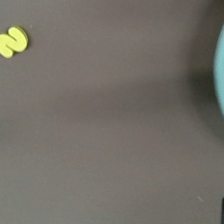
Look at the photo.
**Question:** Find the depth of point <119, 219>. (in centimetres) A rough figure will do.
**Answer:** I'd estimate 41 cm.

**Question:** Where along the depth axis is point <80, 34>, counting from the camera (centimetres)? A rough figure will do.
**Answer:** Roughly 33 cm.

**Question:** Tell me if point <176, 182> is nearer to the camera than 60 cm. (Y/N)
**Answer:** Y

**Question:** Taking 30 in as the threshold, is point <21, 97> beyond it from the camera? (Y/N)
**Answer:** N

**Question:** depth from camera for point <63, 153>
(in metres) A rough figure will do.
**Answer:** Somewhere near 0.38 m.

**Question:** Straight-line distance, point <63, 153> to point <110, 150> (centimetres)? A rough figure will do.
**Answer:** approx 4 cm

